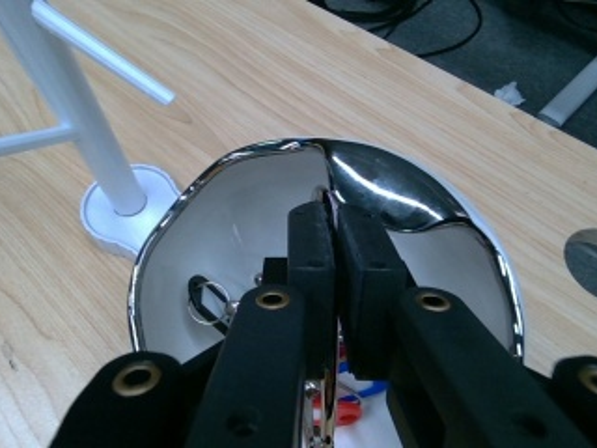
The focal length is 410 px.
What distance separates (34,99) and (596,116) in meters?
1.402

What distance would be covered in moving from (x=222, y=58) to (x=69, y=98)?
7.52 inches

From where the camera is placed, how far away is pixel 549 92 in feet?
4.050

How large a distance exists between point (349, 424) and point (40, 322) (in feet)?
0.575

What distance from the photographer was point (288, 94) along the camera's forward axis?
1.029 feet

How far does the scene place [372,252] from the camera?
0.277 feet

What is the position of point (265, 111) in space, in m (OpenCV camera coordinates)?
(-0.025, -0.085, 0.305)

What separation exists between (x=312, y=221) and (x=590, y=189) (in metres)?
0.254

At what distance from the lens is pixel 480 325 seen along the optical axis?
6.7 cm

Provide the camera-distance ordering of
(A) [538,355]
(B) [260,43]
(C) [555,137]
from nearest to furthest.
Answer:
(A) [538,355] → (C) [555,137] → (B) [260,43]

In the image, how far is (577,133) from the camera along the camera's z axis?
45.17 inches

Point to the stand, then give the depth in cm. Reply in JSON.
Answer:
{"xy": [88, 140], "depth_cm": 18.9}

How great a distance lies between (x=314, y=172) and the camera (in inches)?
5.83

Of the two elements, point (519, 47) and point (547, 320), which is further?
point (519, 47)

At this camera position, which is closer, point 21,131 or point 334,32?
point 21,131

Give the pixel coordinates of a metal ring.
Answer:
(209, 299)

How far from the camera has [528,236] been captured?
0.250 meters

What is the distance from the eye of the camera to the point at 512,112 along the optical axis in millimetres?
304

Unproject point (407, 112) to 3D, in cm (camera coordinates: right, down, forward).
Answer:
(8.2, -8.3, 30.3)
